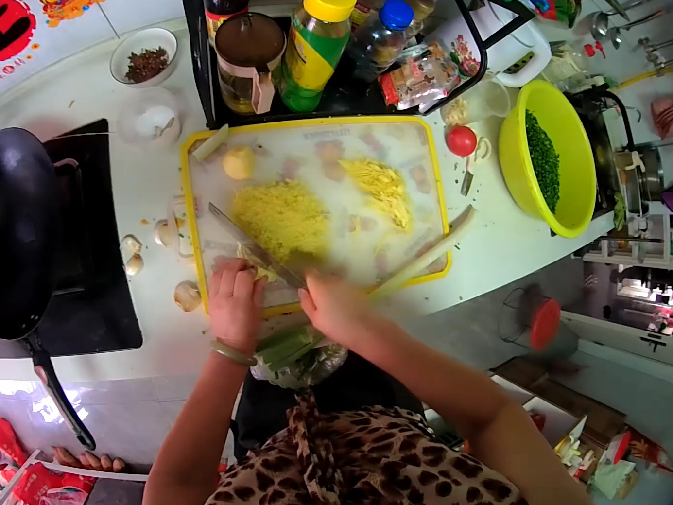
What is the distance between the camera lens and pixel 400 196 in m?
0.466

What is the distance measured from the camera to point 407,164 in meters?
0.501

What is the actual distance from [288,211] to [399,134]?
24.4cm

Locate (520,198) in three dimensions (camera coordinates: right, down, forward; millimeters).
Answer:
(415, -116, 568)

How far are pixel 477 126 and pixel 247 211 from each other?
0.520 m

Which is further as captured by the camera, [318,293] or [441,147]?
[441,147]

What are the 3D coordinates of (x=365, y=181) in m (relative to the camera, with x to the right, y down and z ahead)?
(0.048, -0.114, 0.470)

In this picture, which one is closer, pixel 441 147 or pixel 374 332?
pixel 374 332

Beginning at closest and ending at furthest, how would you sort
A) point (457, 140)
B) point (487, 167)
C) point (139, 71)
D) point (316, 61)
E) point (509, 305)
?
point (316, 61)
point (139, 71)
point (457, 140)
point (487, 167)
point (509, 305)

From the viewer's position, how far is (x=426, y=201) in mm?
517

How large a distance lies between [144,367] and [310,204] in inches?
15.74

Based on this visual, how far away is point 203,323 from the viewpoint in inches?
16.88

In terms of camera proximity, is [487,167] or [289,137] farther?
[487,167]

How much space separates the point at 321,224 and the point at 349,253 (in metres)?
0.067

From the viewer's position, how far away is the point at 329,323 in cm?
35.9

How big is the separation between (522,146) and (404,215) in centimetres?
28.1

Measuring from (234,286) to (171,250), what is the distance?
128mm

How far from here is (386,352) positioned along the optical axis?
0.344 metres

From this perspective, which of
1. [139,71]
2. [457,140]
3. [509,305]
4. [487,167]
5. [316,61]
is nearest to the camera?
[316,61]

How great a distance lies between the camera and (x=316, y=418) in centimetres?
29.1

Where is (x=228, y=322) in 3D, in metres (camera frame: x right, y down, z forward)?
(-0.142, 0.095, 0.373)

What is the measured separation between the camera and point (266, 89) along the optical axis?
1.027 ft

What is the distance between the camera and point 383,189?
465 millimetres
